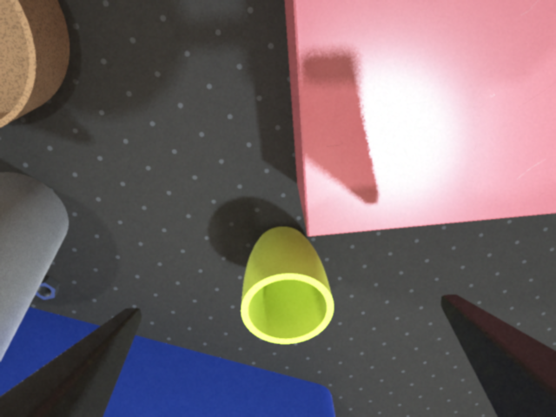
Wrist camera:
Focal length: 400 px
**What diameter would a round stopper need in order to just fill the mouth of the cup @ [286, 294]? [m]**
~0.041 m.

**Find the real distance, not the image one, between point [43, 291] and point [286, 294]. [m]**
~0.160 m.

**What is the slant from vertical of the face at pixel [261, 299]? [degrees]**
~5°.

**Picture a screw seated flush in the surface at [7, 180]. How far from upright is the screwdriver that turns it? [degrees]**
~83°.

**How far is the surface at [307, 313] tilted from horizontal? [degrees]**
~88°.

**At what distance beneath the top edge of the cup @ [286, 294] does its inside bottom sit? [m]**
~0.051 m.

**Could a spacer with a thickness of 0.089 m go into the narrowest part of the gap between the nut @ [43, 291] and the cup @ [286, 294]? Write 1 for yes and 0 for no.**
1

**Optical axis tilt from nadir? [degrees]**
~29°.

